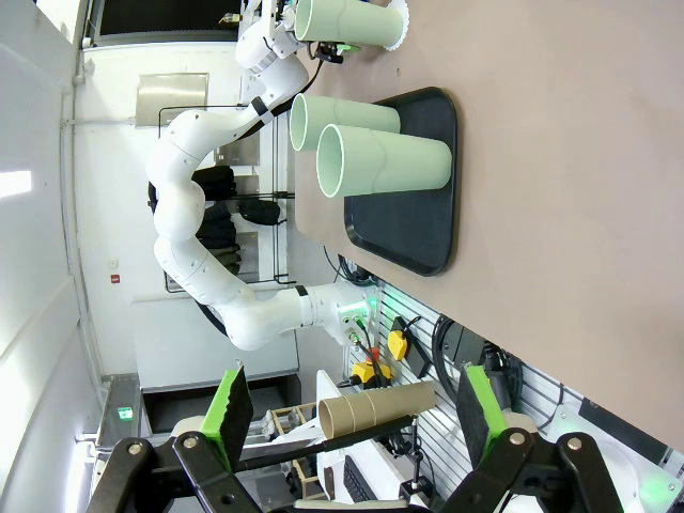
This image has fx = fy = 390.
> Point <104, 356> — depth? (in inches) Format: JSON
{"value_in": 164.4}
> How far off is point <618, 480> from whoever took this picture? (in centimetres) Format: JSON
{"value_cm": 35.9}
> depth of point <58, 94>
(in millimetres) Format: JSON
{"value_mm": 3061}
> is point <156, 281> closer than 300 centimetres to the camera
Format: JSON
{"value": false}
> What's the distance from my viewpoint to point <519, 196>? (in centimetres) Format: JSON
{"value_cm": 37.7}
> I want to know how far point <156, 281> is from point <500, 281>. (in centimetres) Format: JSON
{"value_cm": 444.7}
